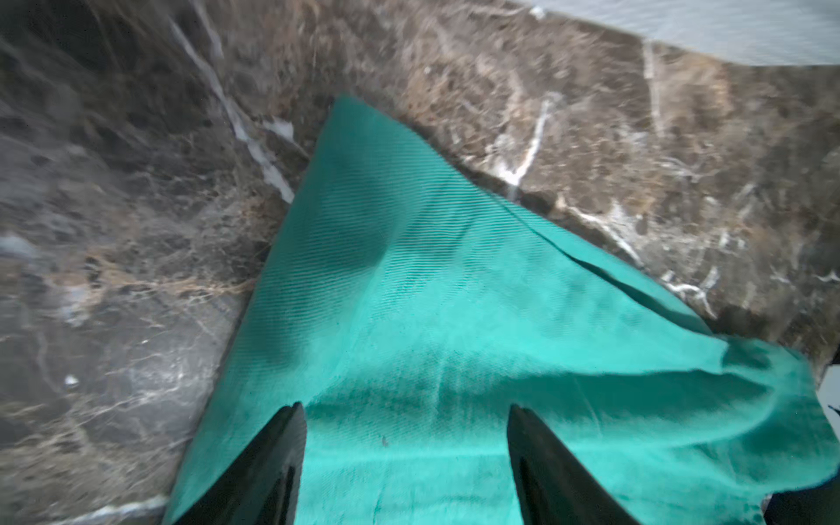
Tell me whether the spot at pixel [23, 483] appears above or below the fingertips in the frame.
Below.

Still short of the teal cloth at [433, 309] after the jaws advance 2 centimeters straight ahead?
Yes.

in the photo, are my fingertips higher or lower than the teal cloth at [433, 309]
Lower.

